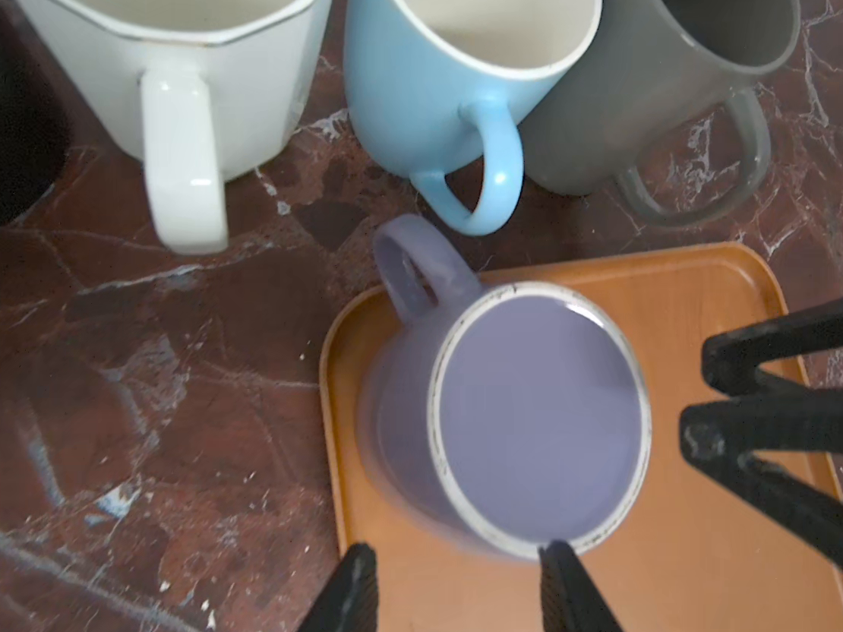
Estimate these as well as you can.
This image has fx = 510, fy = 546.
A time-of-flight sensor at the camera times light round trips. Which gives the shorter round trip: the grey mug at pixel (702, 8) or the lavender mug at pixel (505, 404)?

the lavender mug

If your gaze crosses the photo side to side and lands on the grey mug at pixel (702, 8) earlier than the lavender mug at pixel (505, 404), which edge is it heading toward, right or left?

left

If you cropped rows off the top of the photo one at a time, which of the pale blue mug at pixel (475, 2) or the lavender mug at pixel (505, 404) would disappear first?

the pale blue mug

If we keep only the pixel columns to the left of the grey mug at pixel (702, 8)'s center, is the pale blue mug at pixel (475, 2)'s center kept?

yes

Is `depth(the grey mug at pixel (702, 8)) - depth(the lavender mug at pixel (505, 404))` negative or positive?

positive

